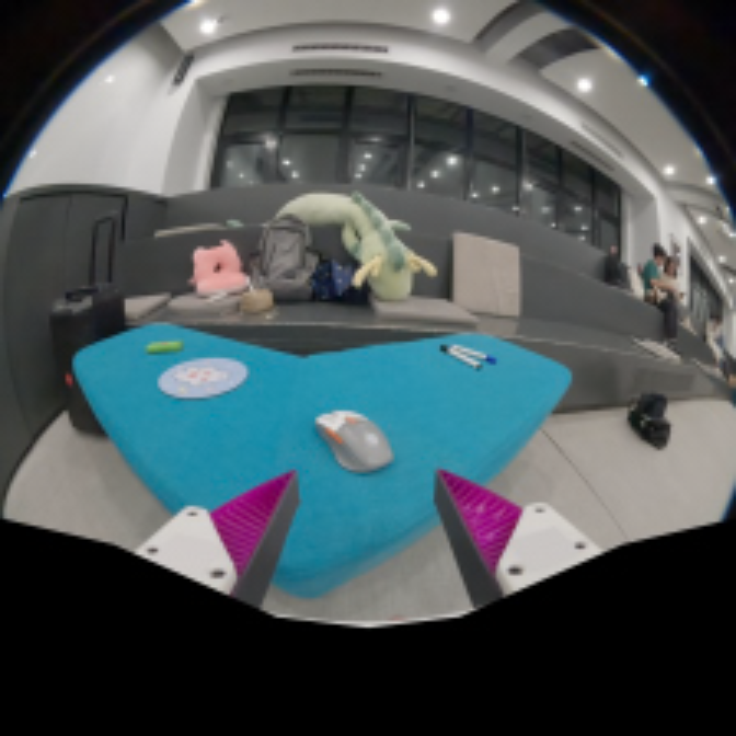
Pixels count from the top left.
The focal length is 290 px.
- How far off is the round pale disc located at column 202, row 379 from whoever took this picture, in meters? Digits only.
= 0.510
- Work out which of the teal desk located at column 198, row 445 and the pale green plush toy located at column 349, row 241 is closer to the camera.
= teal desk
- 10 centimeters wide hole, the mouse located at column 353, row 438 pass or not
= yep
